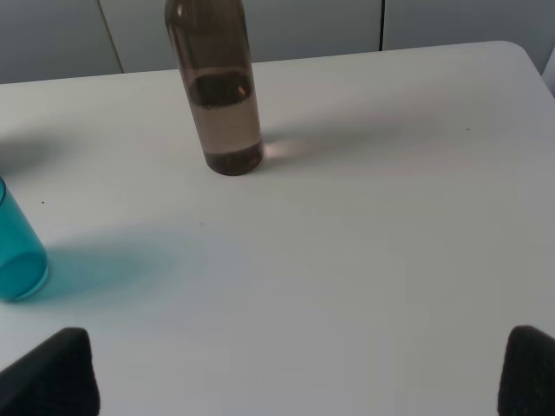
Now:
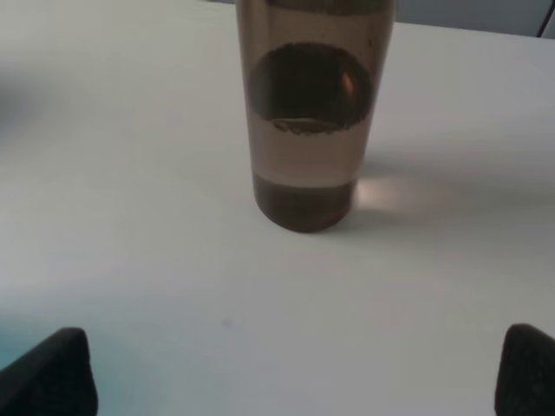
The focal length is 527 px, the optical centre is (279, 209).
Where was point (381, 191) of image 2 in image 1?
[280, 147]
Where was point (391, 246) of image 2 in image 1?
[290, 171]
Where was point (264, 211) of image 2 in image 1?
[214, 169]
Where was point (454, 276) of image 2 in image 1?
[326, 177]
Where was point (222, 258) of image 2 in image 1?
[194, 197]
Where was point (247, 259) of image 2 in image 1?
[209, 194]
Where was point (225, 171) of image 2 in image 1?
[188, 156]
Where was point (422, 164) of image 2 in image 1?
[303, 129]
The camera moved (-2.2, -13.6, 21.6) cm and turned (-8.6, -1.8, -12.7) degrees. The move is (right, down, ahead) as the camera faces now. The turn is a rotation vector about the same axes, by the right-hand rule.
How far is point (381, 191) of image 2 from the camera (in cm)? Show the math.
Match in image 1: (280, 147)
Lens distortion: small
With the camera's turn undone = (280, 147) rotated by (8.6, 1.8, 12.7) degrees = (320, 69)
Parallax in y = 69 - 191 = -122 px
Pixels from centre = 69 - 209 = -140 px
Depth = (focal length · move down - pixels from centre · move ahead) / parallax = (527 · (-13.6) - (-140) · 21.6) / (-122) = (-7167.2 - (-3024)) / (-122) = -4143.2 / (-122) = 34.0 cm
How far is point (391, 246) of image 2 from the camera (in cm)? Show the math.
Match in image 1: (290, 171)
Lens distortion: small
With the camera's turn undone = (290, 171) rotated by (8.6, 1.8, 12.7) degrees = (324, 96)
Parallax in y = 96 - 246 = -150 px
Pixels from centre = 96 - 209 = -113 px
Depth = (focal length · move down - pixels from centre · move ahead) / parallax = (527 · (-13.6) - (-113) · 21.6) / (-150) = (-7167.2 - (-2440.8)) / (-150) = -4726.4 / (-150) = 31.5 cm
